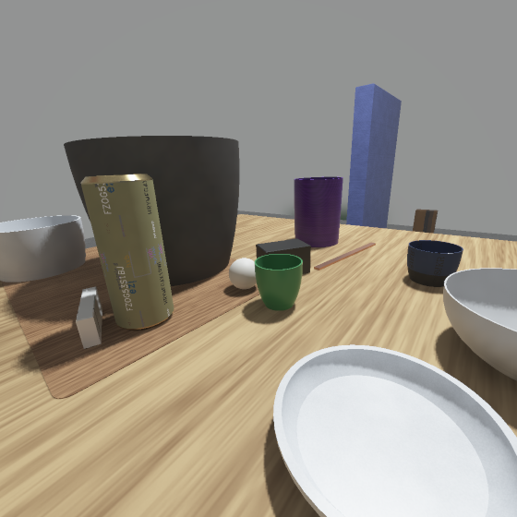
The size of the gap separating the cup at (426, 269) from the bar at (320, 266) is 89 mm.
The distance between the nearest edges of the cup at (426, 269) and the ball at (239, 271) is 175 mm.
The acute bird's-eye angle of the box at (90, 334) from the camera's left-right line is 62 deg.
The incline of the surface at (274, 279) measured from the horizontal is 88 deg.
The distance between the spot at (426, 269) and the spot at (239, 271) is 206 mm.
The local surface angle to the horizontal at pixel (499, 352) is 69 deg.
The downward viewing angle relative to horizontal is 19 deg.
